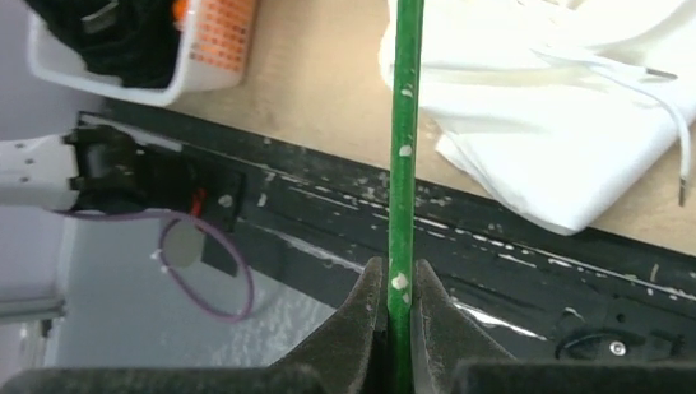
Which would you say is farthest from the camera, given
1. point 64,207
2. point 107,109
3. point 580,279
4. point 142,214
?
point 107,109

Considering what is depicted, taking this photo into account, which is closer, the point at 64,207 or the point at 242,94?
the point at 64,207

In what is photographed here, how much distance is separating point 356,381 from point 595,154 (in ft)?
1.148

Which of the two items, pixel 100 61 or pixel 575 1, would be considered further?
pixel 100 61

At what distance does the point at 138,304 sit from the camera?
768mm

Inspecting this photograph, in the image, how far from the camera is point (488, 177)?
1.408 feet

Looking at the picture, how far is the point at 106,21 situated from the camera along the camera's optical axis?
2.073 ft

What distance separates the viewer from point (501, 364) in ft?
0.108

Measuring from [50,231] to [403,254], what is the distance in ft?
2.964

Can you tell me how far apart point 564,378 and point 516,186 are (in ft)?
1.281

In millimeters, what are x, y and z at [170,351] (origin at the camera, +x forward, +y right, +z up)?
(719, -222, -195)

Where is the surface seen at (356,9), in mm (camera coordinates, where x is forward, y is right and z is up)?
(550, 10, 184)

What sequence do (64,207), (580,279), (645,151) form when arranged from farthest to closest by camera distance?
(64,207), (580,279), (645,151)

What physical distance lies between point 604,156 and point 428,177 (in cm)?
16.3

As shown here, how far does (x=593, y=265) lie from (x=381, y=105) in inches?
9.53

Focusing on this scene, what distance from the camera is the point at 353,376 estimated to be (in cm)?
7.3

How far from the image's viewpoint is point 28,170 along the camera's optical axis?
1.787ft

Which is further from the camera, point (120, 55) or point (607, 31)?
point (120, 55)

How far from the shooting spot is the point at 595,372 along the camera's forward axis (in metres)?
0.032

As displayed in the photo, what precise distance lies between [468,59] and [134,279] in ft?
1.859

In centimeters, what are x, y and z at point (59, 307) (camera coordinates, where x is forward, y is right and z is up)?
(89.5, -44.2, -17.2)

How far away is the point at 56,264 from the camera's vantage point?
0.909 meters

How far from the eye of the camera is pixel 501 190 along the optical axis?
0.417 metres
